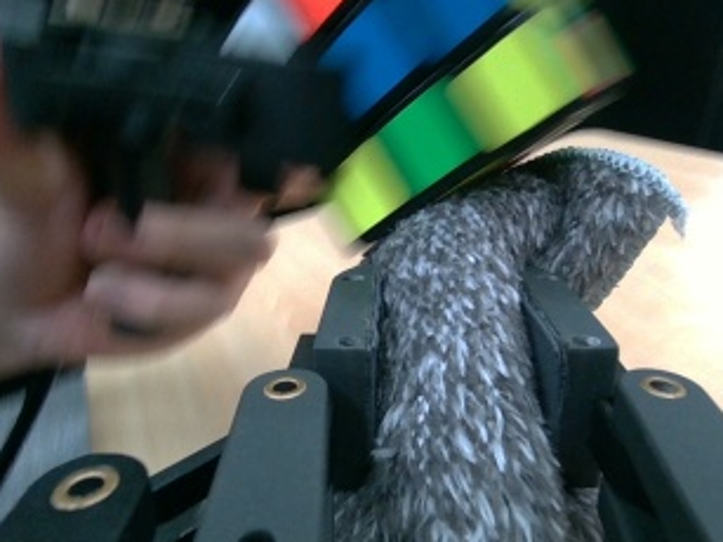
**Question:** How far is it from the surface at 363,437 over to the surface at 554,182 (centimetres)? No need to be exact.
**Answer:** 7 centimeters.

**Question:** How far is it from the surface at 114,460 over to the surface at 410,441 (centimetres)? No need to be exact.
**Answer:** 4 centimeters.

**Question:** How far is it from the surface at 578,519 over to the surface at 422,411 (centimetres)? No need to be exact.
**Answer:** 3 centimeters.

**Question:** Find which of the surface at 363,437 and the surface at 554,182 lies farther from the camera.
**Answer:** The surface at 554,182.

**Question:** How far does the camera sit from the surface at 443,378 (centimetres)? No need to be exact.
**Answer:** 7 centimeters.

